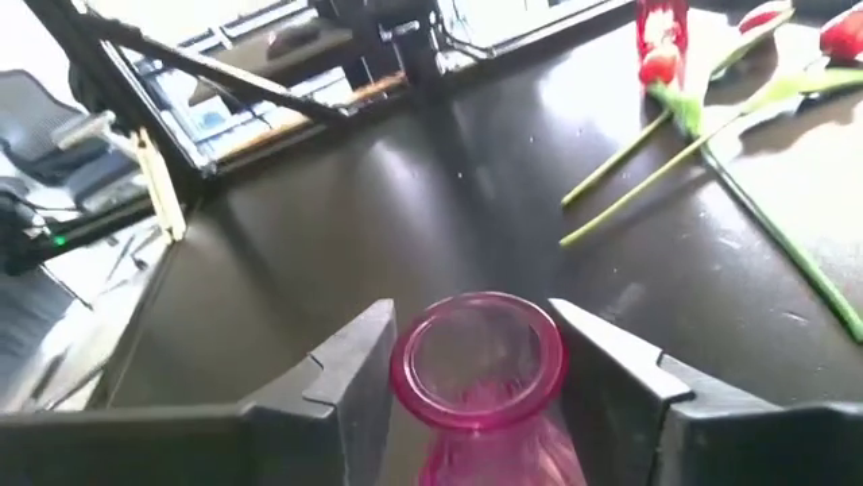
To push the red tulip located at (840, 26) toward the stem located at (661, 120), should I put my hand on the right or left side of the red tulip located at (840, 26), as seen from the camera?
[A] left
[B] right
B
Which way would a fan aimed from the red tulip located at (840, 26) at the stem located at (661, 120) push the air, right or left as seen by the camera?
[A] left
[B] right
A
